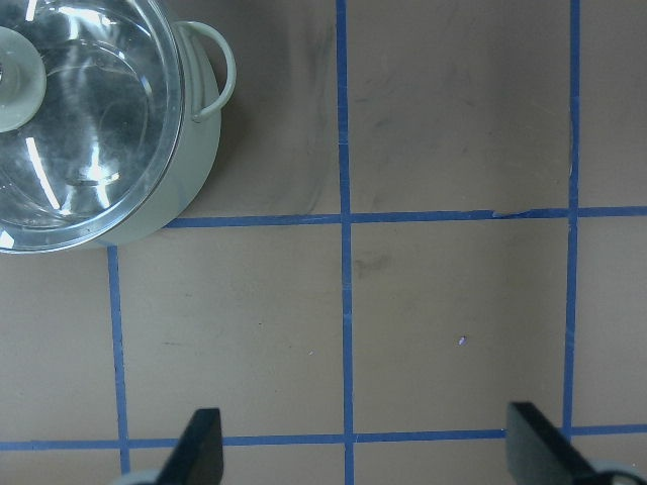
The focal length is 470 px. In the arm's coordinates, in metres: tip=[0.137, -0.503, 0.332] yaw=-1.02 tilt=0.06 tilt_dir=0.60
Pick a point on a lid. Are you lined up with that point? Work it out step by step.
Lid: at (92, 121)
Going straight down, the gripper lands at: (339, 286)
Offset right in the picture ≈ -0.214 m
Offset up in the picture ≈ 0.157 m
Picture right, in the arm's axes = (cos(yaw), sin(yaw)) = (cos(-1.02), sin(-1.02)) = (0.523, -0.852)
Picture up, in the arm's axes = (-sin(yaw), cos(yaw)) = (0.852, 0.523)
Move = offset right · picture right + offset up · picture up = -0.214 · (0.523, -0.852) + 0.157 · (0.852, 0.523) = (0.022, 0.264) m
Target = tip + move = (0.137, -0.503) + (0.022, 0.264) = (0.159, -0.239) m
Distance to move = √(0.022² + 0.264²) = 0.265 m
Lined up (within 0.02 m)? 0.265 ≥ 0.02, so no
